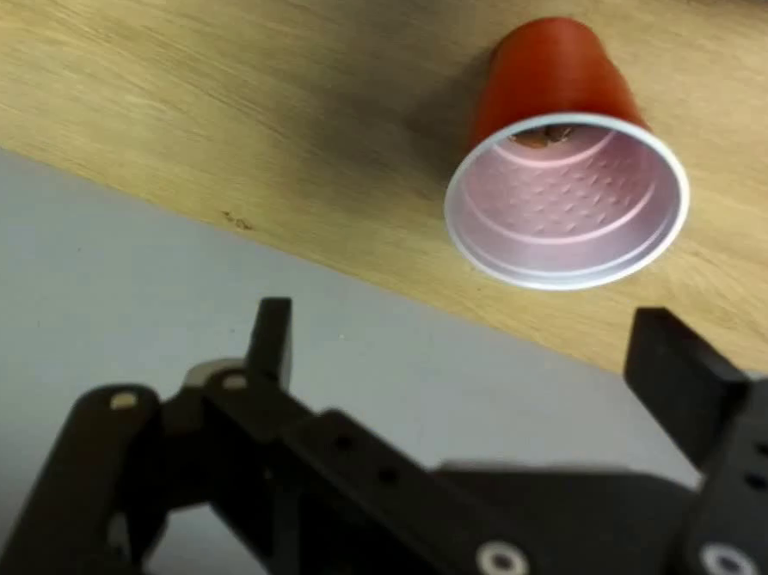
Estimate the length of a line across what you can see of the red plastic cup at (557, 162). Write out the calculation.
True size ≈ 9.0 cm
Endpoints: (450, 232), (638, 110)
Size in pixels = √((638 - 450)² + (232 - 110)²) = 224 px
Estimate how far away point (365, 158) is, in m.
0.414
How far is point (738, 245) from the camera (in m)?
0.407
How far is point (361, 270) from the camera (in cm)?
49.1
